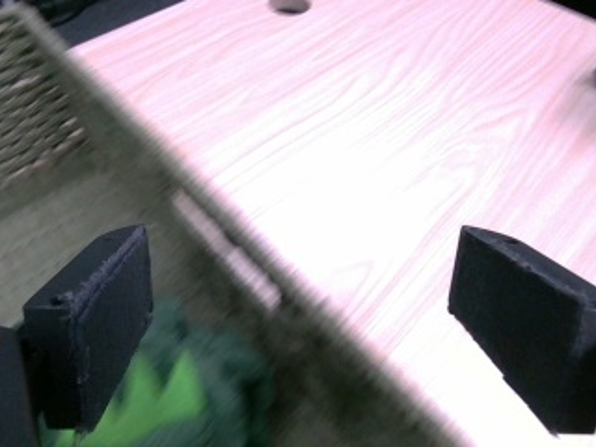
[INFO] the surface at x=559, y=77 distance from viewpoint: 17.1 inches.
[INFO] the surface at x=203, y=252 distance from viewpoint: 8.7 inches.
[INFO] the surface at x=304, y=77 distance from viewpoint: 15.7 inches.
